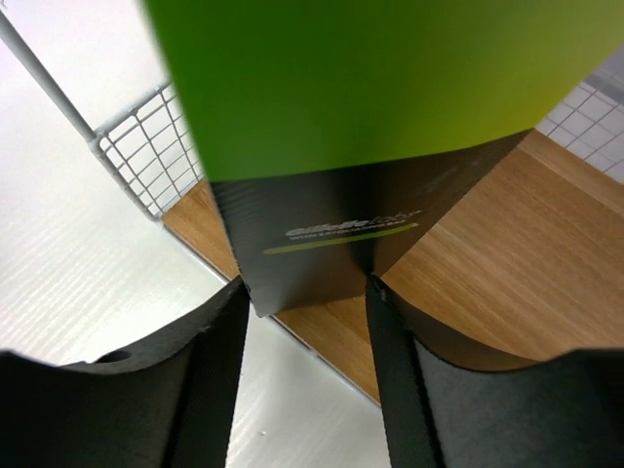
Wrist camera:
The distance from the camera to the point at (452, 196) is 9.4 cm.
The real-world distance between the point at (473, 120) and the point at (141, 204) is approximately 16.2 cm.
The image puts the point at (141, 204) at a depth of 18.3 cm.
Looking through the camera, the point at (233, 372) is about 11.7 cm away.
The point at (34, 323) sits 18.8 cm from the camera.
Of the two, the point at (473, 120) and the point at (409, 351), the farther is the point at (409, 351).
The image puts the point at (330, 76) at a depth of 4.8 cm.
